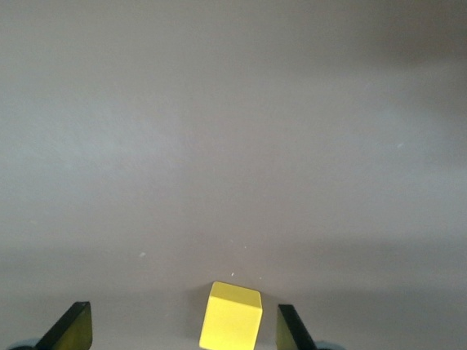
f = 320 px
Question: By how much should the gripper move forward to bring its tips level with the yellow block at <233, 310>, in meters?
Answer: 0.107 meters

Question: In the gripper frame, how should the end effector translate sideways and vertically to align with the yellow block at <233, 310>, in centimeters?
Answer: 3.5 centimeters to the right, 5.3 centimeters down

